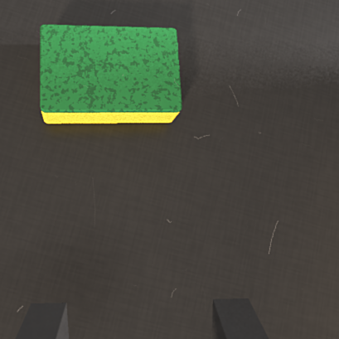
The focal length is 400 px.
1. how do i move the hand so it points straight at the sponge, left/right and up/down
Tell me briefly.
It needs 2.1 centimetres left and 6.3 centimetres up.
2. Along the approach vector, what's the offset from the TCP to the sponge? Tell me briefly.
The sponge is 23.5 centimetres ahead.
